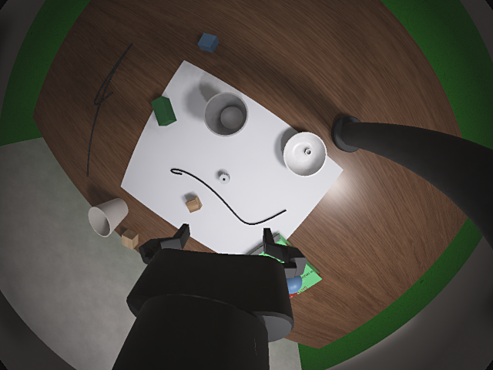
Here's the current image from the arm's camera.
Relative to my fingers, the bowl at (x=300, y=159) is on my right.
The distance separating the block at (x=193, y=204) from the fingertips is 30.6 cm.
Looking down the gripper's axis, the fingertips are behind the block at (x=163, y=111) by 25.8 cm.
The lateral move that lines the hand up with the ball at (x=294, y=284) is 13.9 cm right.
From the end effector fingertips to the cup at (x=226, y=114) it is 31.9 cm.
